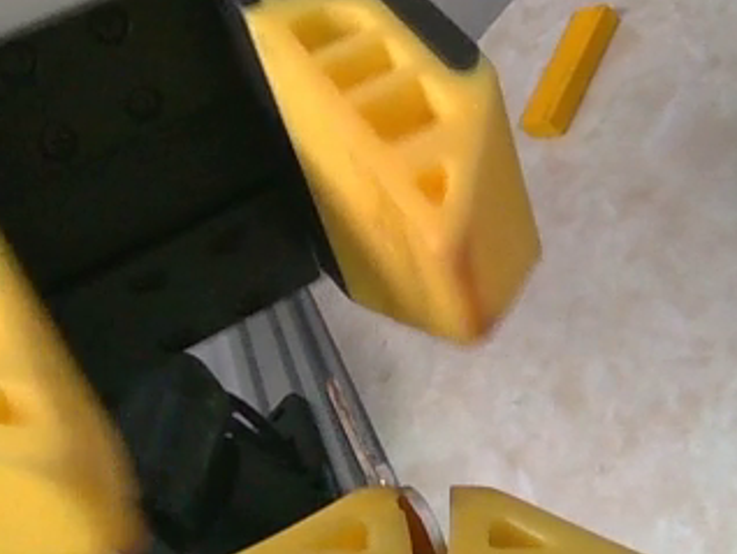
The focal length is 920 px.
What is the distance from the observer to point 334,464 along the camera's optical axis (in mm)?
533

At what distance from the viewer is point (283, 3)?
0.14 metres

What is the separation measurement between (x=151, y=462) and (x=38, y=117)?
0.30m

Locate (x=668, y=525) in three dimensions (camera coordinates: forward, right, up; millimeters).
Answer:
(349, 114, -94)

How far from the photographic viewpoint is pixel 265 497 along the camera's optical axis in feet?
1.57

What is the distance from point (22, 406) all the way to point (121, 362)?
0.246 feet

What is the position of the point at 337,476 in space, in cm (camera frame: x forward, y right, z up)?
(52.5, -1.7, -11.1)

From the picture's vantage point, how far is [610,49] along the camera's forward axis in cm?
54.3

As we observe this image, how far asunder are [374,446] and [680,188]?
21.4 centimetres

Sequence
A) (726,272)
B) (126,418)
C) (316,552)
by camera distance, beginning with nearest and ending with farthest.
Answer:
(316,552) → (726,272) → (126,418)

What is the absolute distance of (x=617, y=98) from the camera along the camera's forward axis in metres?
0.51

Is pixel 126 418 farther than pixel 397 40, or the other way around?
pixel 126 418

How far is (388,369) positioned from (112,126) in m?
0.40

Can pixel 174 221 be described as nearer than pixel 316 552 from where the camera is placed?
No

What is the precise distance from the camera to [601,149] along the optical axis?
1.630ft

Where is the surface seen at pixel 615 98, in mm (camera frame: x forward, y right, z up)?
(512, 142, 103)

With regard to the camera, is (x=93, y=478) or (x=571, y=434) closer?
(x=93, y=478)

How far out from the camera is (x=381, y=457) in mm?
498

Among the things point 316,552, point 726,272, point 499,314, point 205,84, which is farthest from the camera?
point 726,272

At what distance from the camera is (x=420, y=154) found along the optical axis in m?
0.12

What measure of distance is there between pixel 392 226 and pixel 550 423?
0.32m

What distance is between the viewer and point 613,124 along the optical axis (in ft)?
1.65
